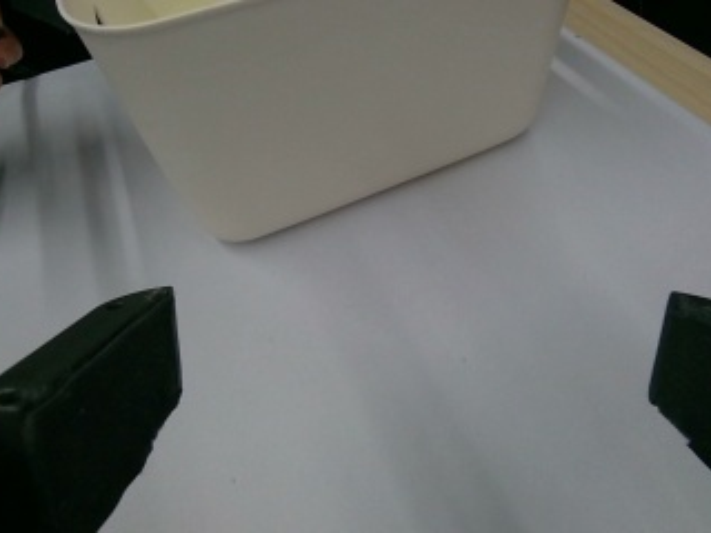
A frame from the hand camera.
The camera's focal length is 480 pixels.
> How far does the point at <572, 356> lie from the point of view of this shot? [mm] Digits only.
243
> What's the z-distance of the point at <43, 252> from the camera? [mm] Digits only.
321
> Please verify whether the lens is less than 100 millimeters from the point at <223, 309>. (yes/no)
no
